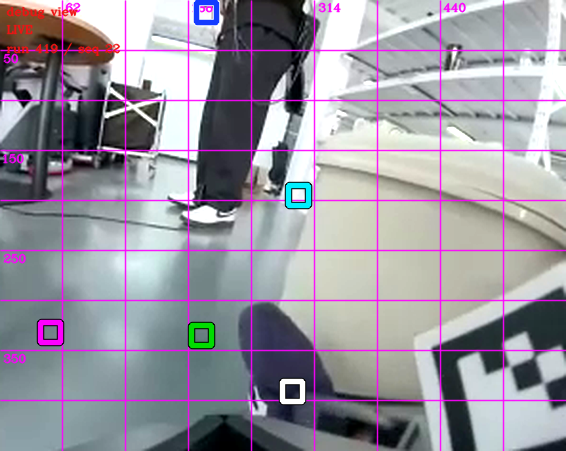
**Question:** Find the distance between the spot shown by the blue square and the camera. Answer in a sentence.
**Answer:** The spot shown by the blue square lies at roughly 415 centimeters from the camera.

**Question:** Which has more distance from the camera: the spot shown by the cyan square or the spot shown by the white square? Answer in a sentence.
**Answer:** Between the spot shown by the white square and the spot shown by the cyan square, the greater distance from the camera belongs to the spot shown by the cyan square.

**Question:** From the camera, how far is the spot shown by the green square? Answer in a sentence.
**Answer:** The distance from the camera to the spot shown by the green square comes out to 53 centimeters.

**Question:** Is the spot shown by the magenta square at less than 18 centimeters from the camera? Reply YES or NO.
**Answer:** NO

